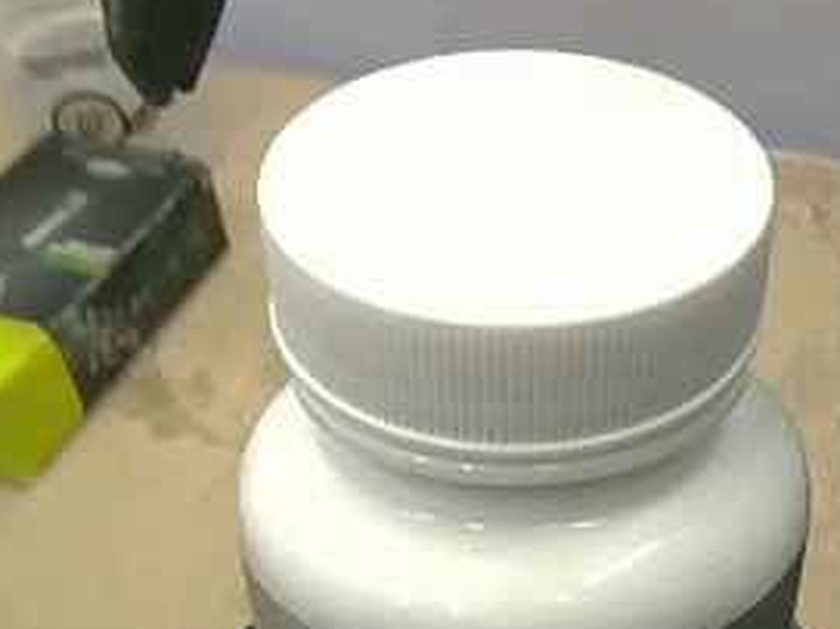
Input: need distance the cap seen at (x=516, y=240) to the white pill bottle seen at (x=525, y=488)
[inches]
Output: About 0.7 inches.
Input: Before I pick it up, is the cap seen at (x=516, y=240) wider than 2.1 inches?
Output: no
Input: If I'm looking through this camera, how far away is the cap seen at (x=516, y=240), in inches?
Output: It's roughly 3.3 inches from the lens.
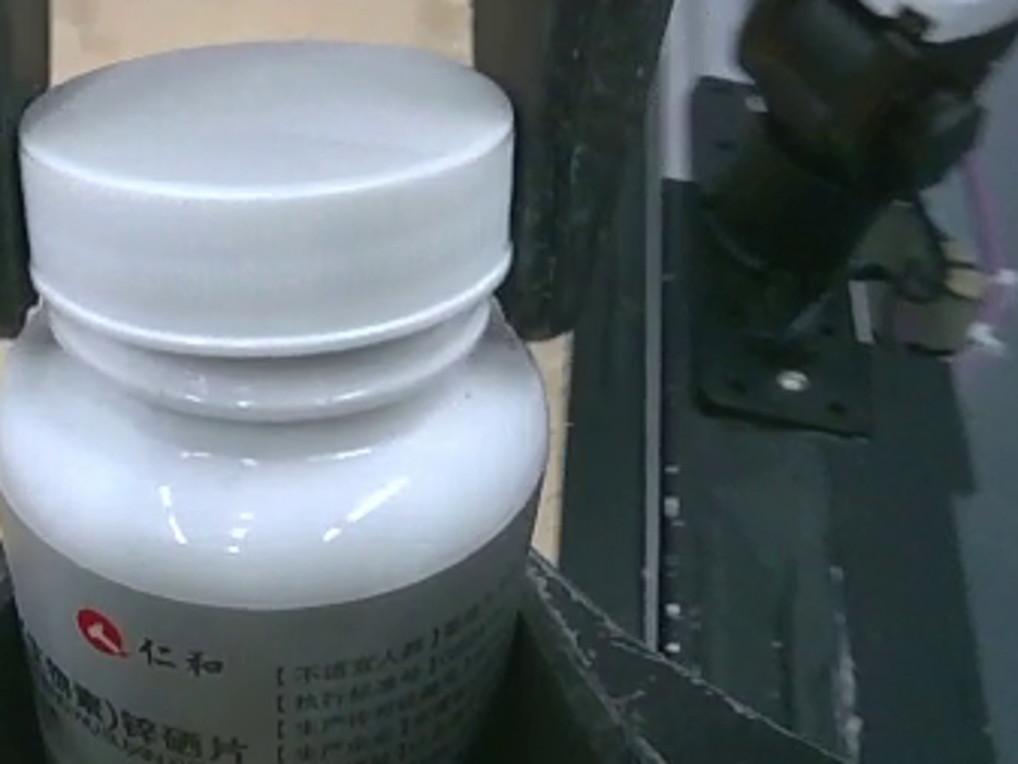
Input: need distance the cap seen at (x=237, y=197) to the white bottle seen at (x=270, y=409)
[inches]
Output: About 0.6 inches.
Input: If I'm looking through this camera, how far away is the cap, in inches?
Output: It's roughly 3.0 inches from the lens.
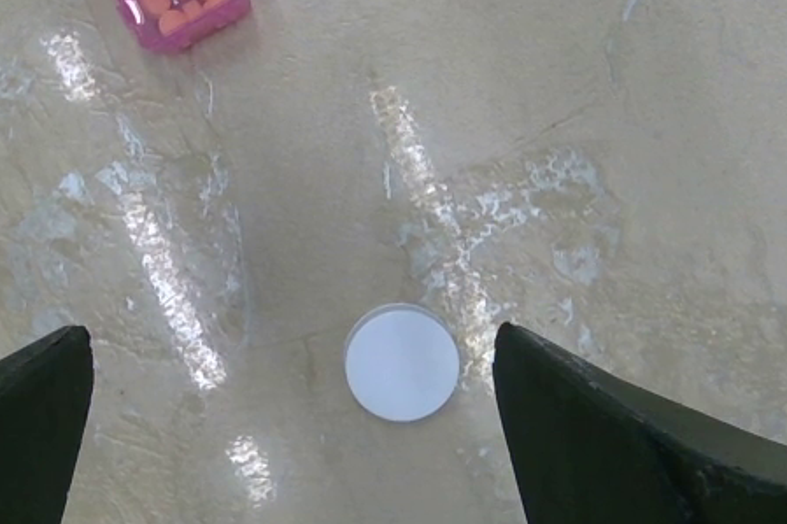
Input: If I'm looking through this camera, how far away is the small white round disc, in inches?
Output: It's roughly 9.2 inches from the lens.
